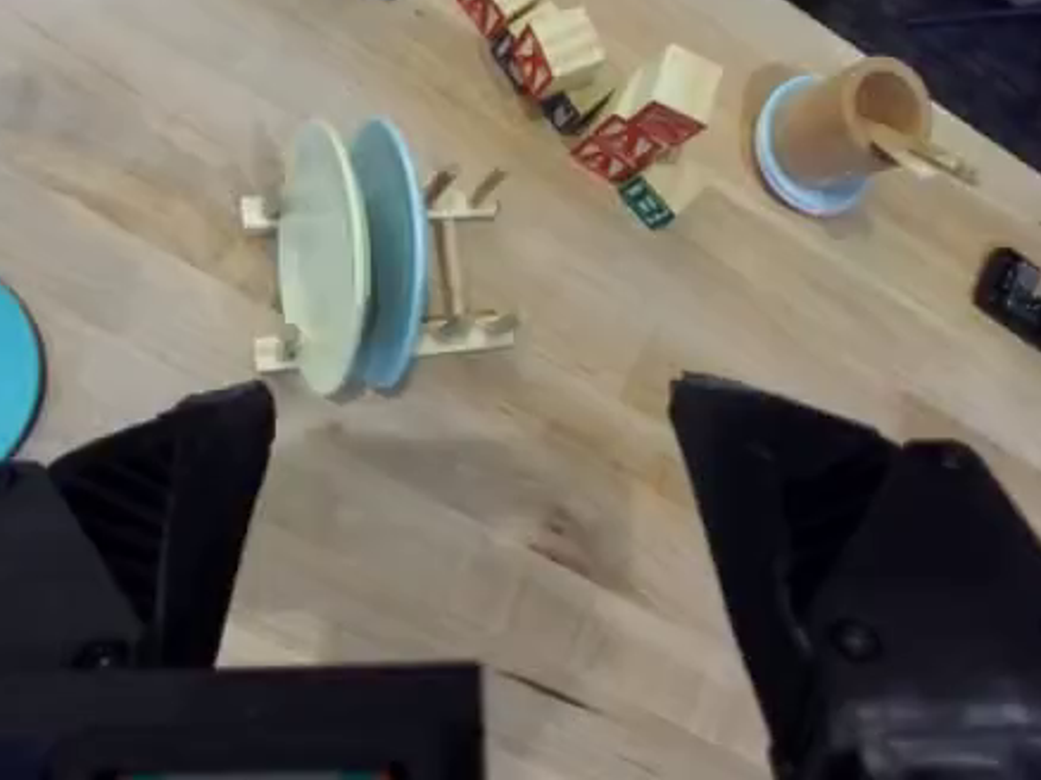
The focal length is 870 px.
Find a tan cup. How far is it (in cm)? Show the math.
Location: (828, 153)
Endpoints: (829, 78), (875, 172)
Apparent span = sqrt((875 - 829)^2 + (172 - 78)^2) = 105 px
Real span ≈ 5.4 cm
Distance from the camera = focal length * real span / apparent span = 870 * 5.4 / 105 = 44.7 cm
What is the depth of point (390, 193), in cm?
34.1
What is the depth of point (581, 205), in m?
0.472
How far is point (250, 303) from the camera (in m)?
0.418
